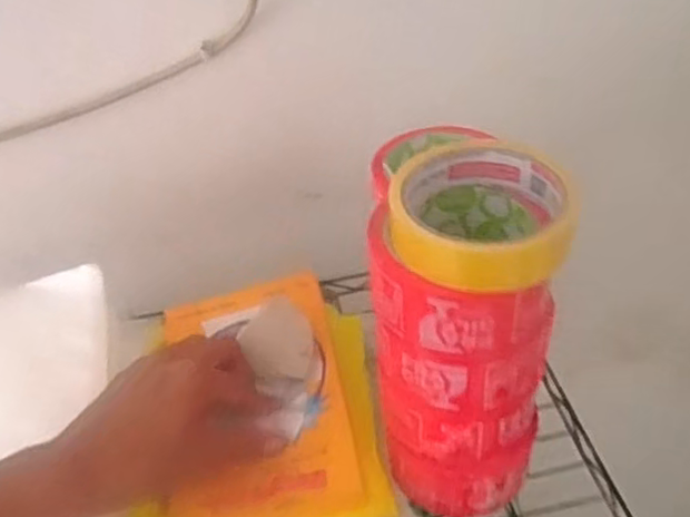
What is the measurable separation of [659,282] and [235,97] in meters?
0.741

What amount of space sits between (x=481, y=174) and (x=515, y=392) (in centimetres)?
12.5

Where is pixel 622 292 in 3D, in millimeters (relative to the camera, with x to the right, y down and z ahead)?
(416, 51, 1080)

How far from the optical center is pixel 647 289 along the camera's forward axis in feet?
3.518

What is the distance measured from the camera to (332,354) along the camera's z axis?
51.0 centimetres

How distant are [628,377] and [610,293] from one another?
136 millimetres

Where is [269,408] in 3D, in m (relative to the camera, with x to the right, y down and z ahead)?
(-0.051, 0.102, 0.488)

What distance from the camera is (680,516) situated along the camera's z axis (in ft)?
4.705

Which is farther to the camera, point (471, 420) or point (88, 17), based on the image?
point (88, 17)

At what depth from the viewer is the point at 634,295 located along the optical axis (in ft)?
3.534

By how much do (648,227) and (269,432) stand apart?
76.6 cm

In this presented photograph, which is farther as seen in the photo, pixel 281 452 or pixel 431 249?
pixel 281 452

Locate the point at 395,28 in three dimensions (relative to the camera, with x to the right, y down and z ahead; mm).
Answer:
(42, -191, 597)

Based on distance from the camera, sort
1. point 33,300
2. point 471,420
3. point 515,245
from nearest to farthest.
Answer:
point 515,245, point 471,420, point 33,300

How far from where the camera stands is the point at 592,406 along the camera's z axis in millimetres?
1121

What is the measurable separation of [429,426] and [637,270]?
761mm

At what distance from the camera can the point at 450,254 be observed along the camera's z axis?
0.355 metres

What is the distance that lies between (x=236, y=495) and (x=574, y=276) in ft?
2.531

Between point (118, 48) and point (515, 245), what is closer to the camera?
point (515, 245)

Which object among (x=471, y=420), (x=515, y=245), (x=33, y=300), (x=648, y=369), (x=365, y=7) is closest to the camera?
(x=515, y=245)

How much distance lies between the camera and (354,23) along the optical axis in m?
0.589

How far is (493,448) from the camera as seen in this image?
0.425 meters

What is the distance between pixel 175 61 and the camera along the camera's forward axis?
56.4 centimetres
